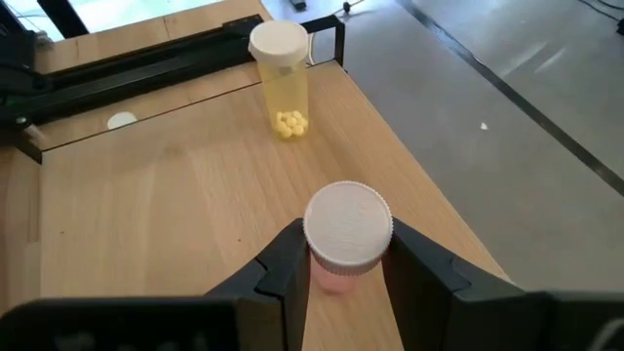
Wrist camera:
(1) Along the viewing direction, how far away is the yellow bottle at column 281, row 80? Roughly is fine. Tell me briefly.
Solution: From the lens, the yellow bottle at column 281, row 80 is about 16cm away.
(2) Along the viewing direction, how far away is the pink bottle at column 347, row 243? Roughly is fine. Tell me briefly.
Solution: From the lens, the pink bottle at column 347, row 243 is about 9cm away.
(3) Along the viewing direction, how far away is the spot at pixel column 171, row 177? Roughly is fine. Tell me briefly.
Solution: From the lens, the spot at pixel column 171, row 177 is about 18cm away.
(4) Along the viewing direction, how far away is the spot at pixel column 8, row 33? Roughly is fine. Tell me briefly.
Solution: From the lens, the spot at pixel column 8, row 33 is about 45cm away.
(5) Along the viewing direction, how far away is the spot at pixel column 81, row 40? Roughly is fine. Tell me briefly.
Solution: From the lens, the spot at pixel column 81, row 40 is about 49cm away.
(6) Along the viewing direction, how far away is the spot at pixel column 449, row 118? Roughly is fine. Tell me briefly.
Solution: From the lens, the spot at pixel column 449, row 118 is about 152cm away.
